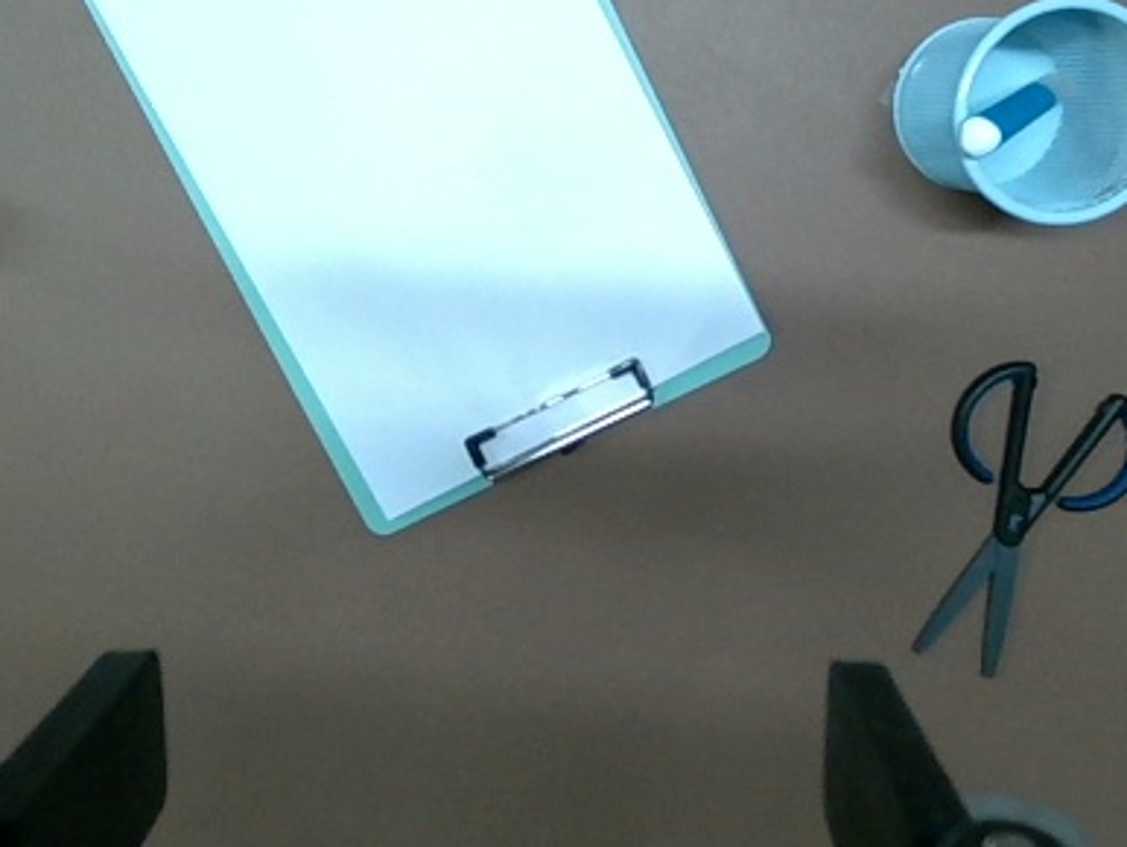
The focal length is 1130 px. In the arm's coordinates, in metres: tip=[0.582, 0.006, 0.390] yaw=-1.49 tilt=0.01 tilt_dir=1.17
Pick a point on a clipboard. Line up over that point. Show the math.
Clipboard: at (381, 65)
Spot straight below the gripper: (555, 309)
Gap right in the image ≈ -0.081 m
Gap up in the image ≈ 0.118 m
Image right, in the arm's axes = (cos(yaw), sin(yaw)) = (cos(-1.49), sin(-1.49)) = (0.081, -0.997)
Image up, in the arm's axes = (-sin(yaw), cos(yaw)) = (0.997, 0.081)
Move = gap right × image right + gap up × image up = -0.081 × (0.081, -0.997) + 0.118 × (0.997, 0.081) = (0.111, 0.090) m
Goal = tip + move = (0.582, 0.006) + (0.111, 0.090) = (0.693, 0.096) m
Distance to move = √(0.111² + 0.090²) = 0.143 m
Already lined up (within 0.02 m)? 0.143 ≥ 0.02, so no
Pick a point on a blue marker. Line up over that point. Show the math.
Blue marker: at (985, 132)
Spot straight below the gripper: (555, 309)
Gap right in the image ≈ 0.166 m
Gap up in the image ≈ 0.082 m
Image right, in the arm's axes = (cos(yaw), sin(yaw)) = (cos(-1.49), sin(-1.49)) = (0.081, -0.997)
Image up, in the arm's axes = (-sin(yaw), cos(yaw)) = (0.997, 0.081)
Move = gap right × image right + gap up × image up = 0.166 × (0.081, -0.997) + 0.082 × (0.997, 0.081) = (0.095, -0.159) m
Goal = tip + move = (0.582, 0.006) + (0.095, -0.159) = (0.677, -0.153) m
Distance to move = √(0.095² + (-0.159)²) = 0.185 m
Already lined up (within 0.02 m)? 0.185 ≥ 0.02, so no
